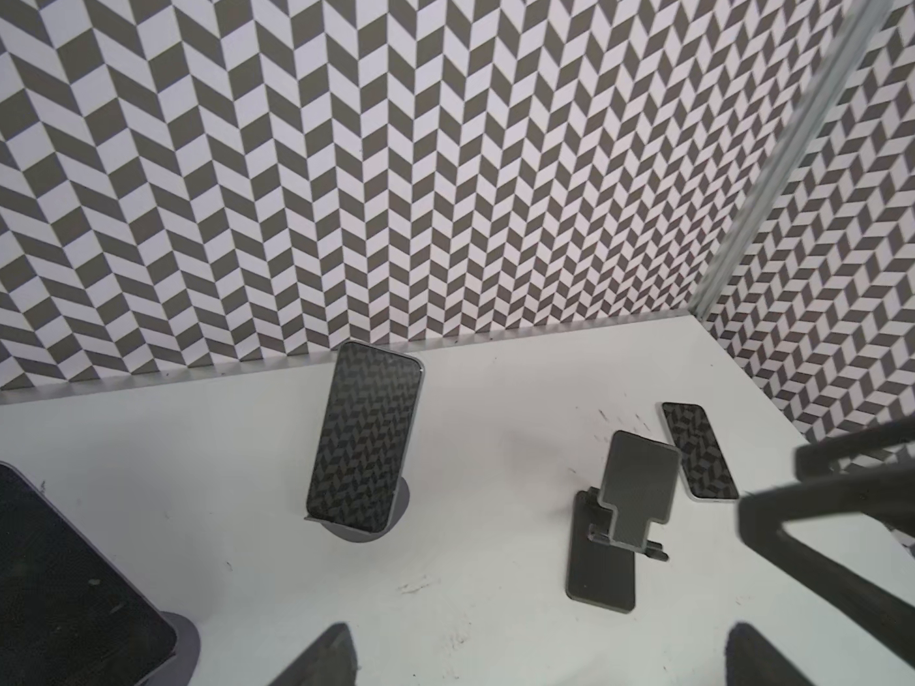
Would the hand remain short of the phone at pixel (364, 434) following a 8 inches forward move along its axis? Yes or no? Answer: Yes
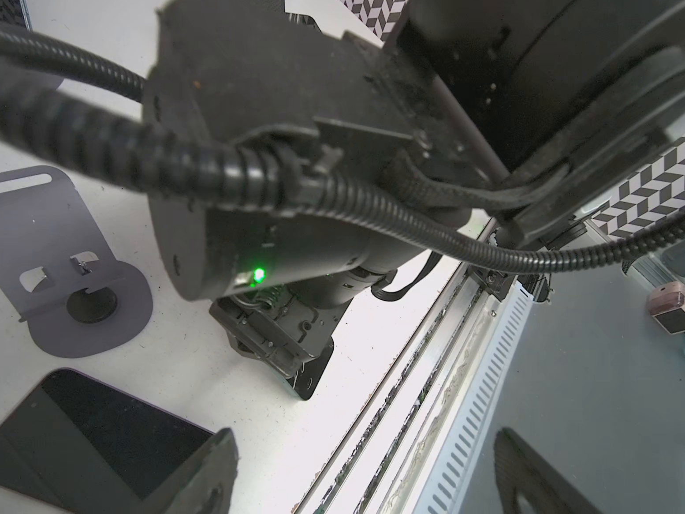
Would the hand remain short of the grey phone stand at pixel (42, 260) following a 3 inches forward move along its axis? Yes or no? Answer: Yes
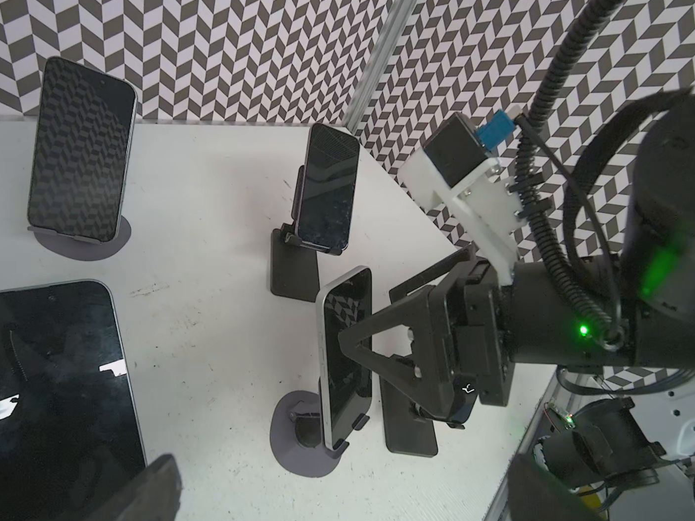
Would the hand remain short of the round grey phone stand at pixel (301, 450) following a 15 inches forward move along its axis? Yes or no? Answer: No
